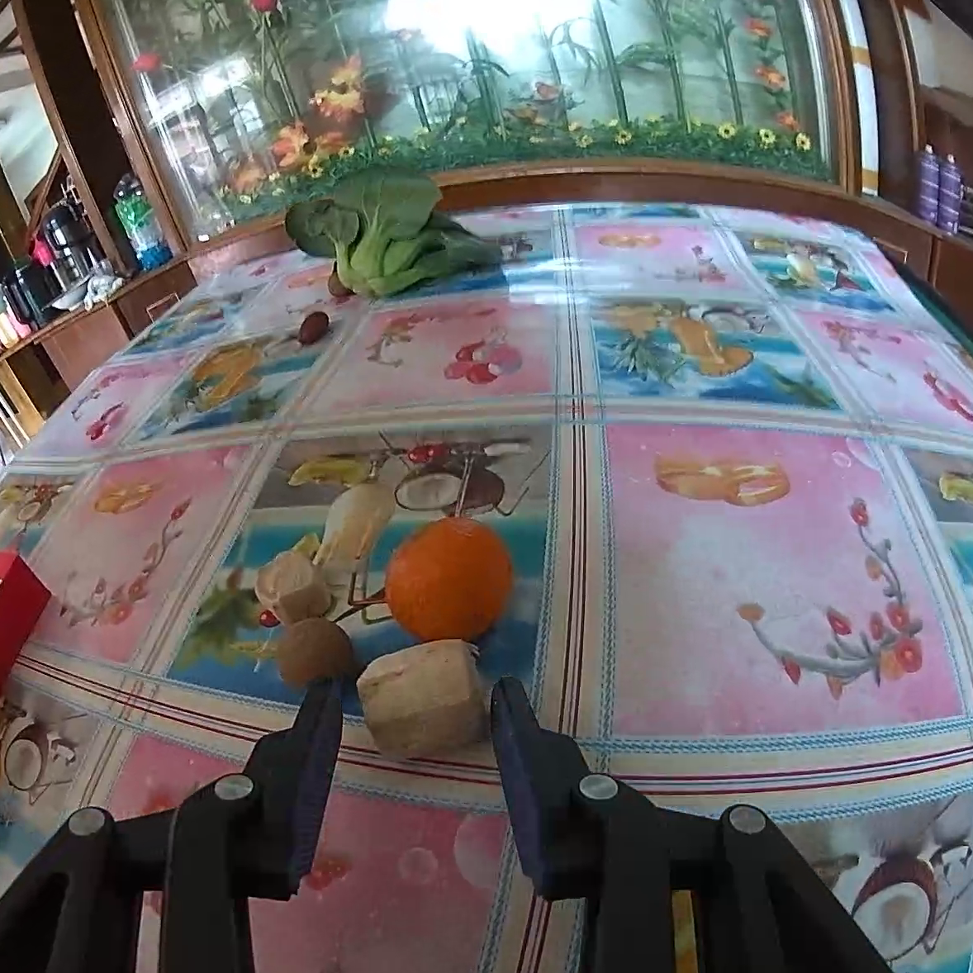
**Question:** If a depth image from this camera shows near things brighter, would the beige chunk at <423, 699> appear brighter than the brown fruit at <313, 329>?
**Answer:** yes

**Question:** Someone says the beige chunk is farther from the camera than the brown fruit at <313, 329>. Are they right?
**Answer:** no

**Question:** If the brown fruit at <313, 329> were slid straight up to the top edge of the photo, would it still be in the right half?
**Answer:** no

